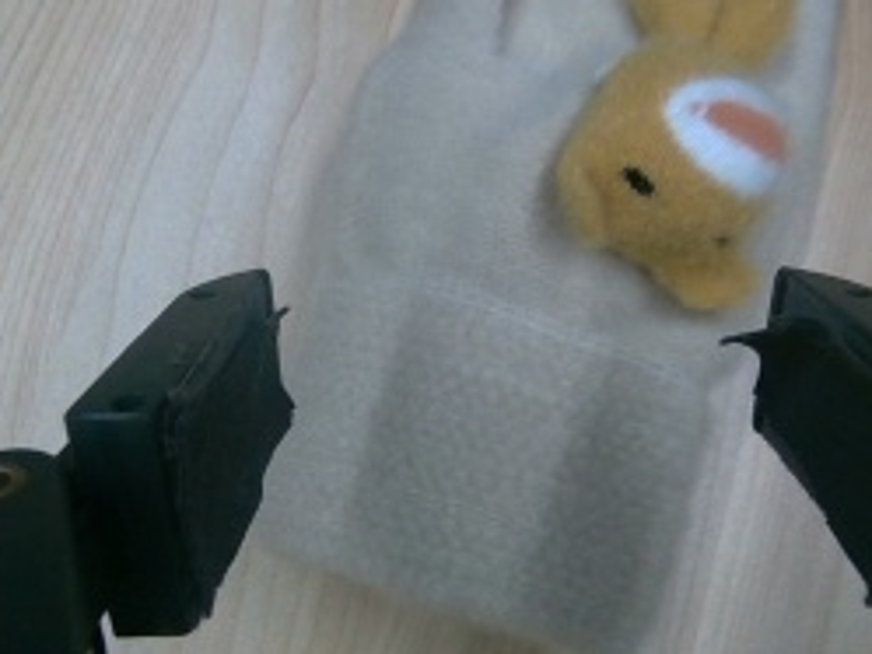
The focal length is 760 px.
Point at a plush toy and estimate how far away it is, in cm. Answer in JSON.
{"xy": [674, 152], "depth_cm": 11.6}
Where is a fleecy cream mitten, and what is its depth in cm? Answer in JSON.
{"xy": [502, 372], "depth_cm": 12.5}
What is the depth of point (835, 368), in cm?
8.8
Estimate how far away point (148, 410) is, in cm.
7.0
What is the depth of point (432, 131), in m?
0.135
